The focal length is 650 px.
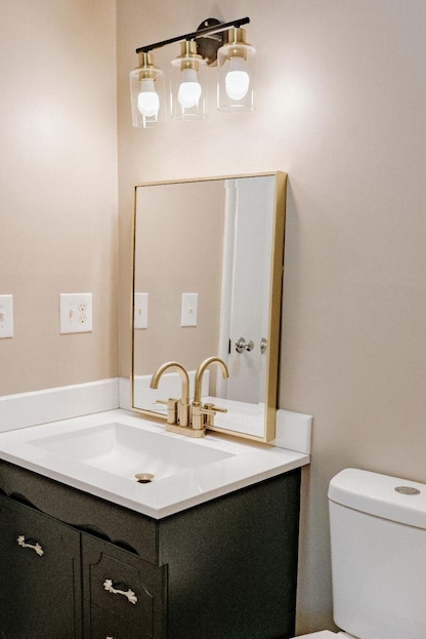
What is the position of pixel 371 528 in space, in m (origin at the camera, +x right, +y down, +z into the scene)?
(0.37, 0.49, 1.48)

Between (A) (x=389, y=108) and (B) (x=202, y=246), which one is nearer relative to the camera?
(A) (x=389, y=108)

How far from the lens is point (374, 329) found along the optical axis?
163 cm

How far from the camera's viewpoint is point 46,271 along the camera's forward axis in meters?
2.04

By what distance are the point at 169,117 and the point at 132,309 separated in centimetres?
60

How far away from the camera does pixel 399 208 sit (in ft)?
5.18

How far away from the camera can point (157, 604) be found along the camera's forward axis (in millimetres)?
1425

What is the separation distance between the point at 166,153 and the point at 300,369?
0.80 metres

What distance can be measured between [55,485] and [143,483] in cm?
27

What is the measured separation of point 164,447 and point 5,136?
101 cm

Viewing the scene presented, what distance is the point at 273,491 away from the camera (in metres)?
1.70

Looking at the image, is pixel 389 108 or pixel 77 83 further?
pixel 77 83

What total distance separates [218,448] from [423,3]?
3.92 ft

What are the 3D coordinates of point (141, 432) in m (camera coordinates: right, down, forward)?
(-0.22, 0.35, 1.99)

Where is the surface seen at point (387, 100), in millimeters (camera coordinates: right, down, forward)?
(410, -510, 1588)

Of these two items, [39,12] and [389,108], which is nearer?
[389,108]

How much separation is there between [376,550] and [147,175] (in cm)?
132

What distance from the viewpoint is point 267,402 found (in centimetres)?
180

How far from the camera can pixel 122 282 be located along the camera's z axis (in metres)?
2.24

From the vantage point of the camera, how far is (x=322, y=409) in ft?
5.74

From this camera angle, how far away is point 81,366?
2160 mm
